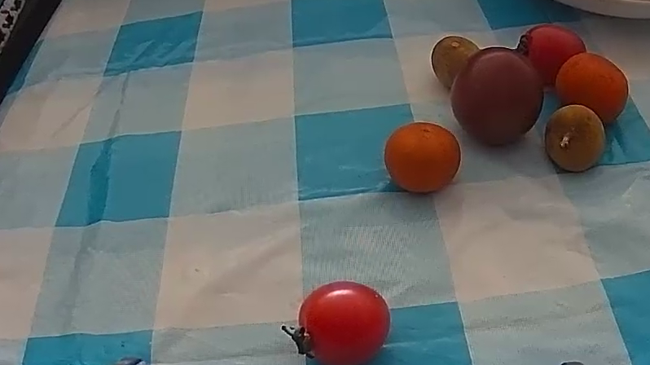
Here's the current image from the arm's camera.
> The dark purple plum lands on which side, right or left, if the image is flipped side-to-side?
left
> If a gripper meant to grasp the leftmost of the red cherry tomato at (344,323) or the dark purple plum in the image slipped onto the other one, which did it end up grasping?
the dark purple plum
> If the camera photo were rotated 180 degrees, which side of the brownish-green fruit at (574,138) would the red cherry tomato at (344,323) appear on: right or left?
right
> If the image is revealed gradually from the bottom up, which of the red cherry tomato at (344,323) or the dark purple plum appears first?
the red cherry tomato
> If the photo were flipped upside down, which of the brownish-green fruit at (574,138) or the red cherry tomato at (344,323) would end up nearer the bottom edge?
the brownish-green fruit
